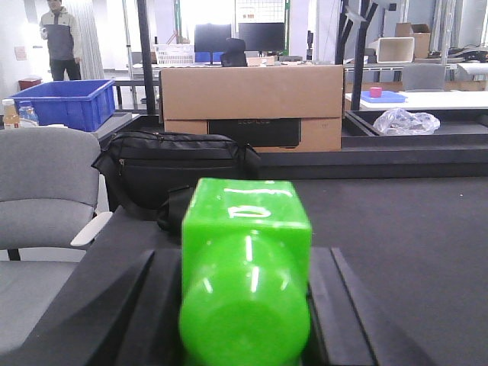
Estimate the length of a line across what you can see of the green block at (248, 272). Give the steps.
True span ≈ 2.9 cm
Opposite edges: (181, 271), (308, 273)
Apparent span = √((308 − 181)² + (273 − 271)²) = 127 px
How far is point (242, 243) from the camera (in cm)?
8.4
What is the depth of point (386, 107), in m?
2.048
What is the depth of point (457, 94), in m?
2.360
